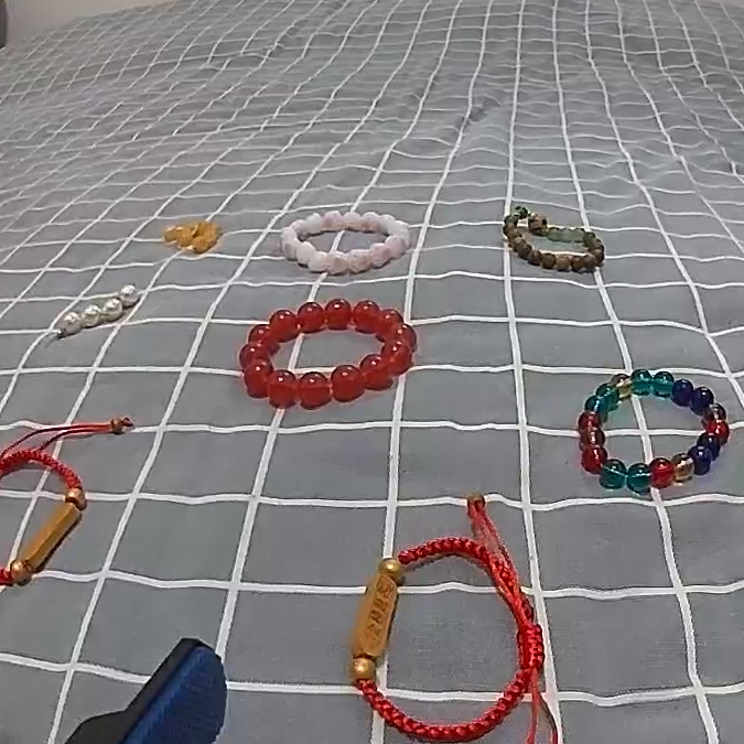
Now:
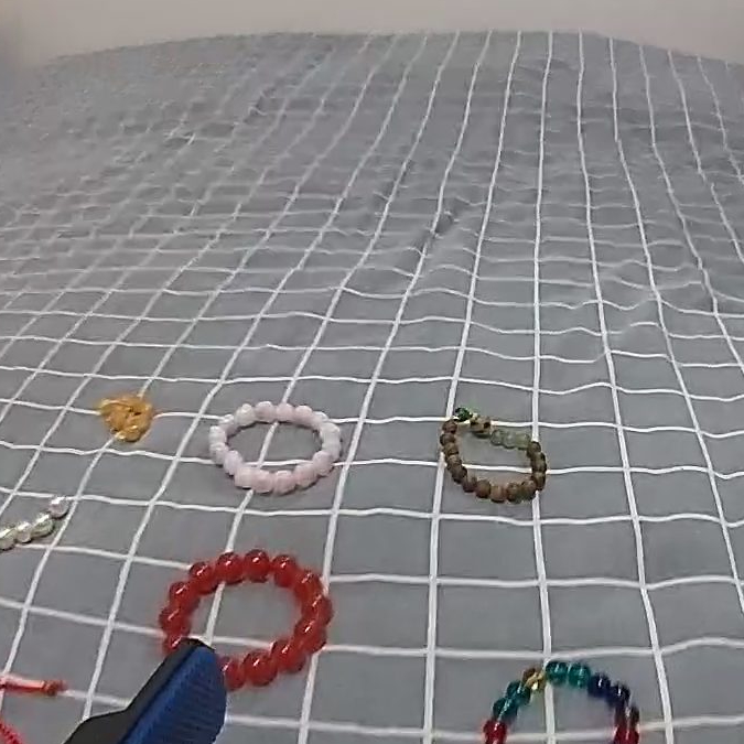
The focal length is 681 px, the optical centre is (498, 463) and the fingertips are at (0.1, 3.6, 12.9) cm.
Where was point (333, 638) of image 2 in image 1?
[419, 362]
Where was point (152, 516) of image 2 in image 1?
[227, 292]
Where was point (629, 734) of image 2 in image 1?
[719, 428]
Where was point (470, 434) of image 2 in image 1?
[529, 231]
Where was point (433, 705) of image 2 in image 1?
[525, 407]
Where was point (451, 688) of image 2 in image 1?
[540, 396]
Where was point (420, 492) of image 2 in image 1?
[489, 266]
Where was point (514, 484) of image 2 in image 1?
[577, 256]
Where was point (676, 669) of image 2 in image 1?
out of view
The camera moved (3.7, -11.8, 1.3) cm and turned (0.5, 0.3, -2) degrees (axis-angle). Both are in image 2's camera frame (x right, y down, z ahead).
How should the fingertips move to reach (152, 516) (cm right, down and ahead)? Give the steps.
In image 1: (227, 292)
Lens distortion: too large to triangulate
Depth ≈ 31.5 cm
Right of the camera ≈ -17.7 cm
Down from the camera ≈ 2.7 cm
Offset = (right, down, depth) - fingertips = (-17.7, 2.7, 31.5) - (0.1, 3.6, 12.9) = (-17.8, -0.9, 18.6) cm
Between the fingers? no
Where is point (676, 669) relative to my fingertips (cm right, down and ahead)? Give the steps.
In image 1: out of view, so can't triangulate
Depth ≈ 28.0 cm
Right of the camera ≈ 7.8 cm
Down from the camera ≈ 9.0 cm
Offset = (right, down, depth) - fingertips = (7.8, 9.0, 28.0) - (0.1, 3.6, 12.9) = (7.7, 5.4, 15.1) cm
Between the fingers? no
